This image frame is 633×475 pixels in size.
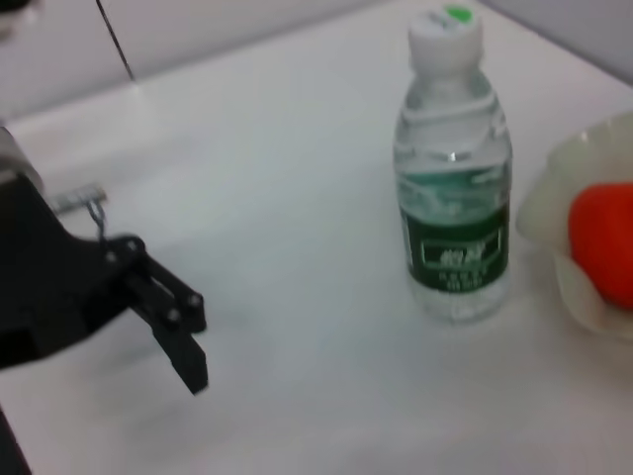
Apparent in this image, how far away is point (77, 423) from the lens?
13.80 inches

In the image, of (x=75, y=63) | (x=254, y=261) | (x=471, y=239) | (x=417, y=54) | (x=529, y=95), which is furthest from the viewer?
(x=75, y=63)

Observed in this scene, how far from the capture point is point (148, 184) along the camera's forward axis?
0.531 m

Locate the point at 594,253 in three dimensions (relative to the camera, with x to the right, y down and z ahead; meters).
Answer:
(0.144, 0.008, 0.319)

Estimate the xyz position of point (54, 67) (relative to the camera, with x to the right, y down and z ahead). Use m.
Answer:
(-0.301, -0.192, 0.679)

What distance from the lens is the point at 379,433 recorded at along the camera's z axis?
0.311 metres

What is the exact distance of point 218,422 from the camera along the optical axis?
33.4 cm

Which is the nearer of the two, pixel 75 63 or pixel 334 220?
pixel 334 220

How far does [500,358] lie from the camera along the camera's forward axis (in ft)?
1.091

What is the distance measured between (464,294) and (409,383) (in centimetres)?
5.8

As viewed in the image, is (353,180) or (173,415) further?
(353,180)

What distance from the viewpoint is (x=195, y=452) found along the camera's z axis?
32.2 centimetres

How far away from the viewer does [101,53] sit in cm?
68.5

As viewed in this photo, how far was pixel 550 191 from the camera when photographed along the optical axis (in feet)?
1.164

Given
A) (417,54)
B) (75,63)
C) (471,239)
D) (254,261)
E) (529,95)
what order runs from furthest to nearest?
1. (75,63)
2. (529,95)
3. (254,261)
4. (471,239)
5. (417,54)

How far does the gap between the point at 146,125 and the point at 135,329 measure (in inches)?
11.22

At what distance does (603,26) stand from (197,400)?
45.2 cm

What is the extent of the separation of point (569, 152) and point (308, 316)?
0.626ft

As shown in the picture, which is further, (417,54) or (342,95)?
(342,95)

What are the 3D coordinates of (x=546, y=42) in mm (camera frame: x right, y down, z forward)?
(218, -192, 591)

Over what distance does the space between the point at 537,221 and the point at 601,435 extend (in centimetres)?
11.6

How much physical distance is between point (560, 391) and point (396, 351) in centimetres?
8.9

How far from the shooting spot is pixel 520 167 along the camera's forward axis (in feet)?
1.491
